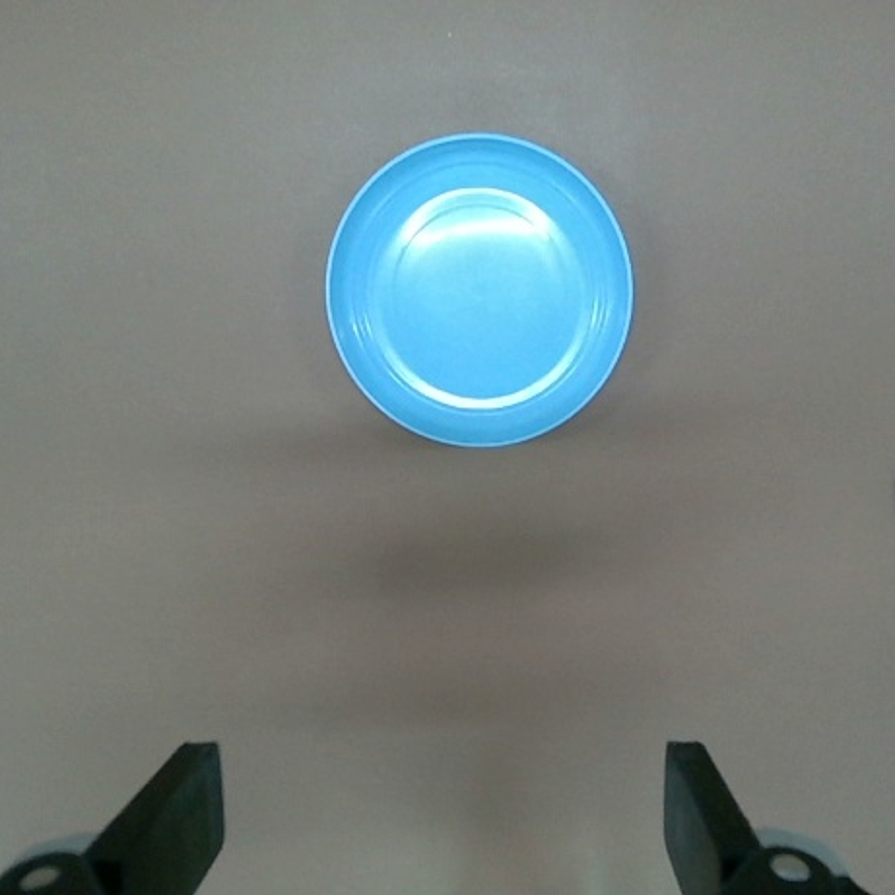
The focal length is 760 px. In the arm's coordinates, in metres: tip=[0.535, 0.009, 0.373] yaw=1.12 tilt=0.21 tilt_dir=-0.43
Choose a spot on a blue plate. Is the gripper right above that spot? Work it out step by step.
Blue plate: pixel (480, 282)
Spot straight below the gripper: (475, 408)
Gap right in the image ≈ 0.006 m
Gap up in the image ≈ 0.083 m
Image right, in the arm's axes = (cos(yaw), sin(yaw)) = (cos(1.12), sin(1.12)) = (0.436, 0.900)
Image up, in the arm's axes = (-sin(yaw), cos(yaw)) = (-0.900, 0.436)
Move = gap right · image right + gap up · image up = 0.006 · (0.436, 0.900) + 0.083 · (-0.900, 0.436) = (-0.072, 0.042) m
Goal = tip + move = (0.535, 0.009) + (-0.072, 0.042) = (0.463, 0.051) m
Length of the move = √((-0.072)² + 0.042²) = 0.083 m
Lined up (within 0.02 m)? 0.083 ≥ 0.02, so no
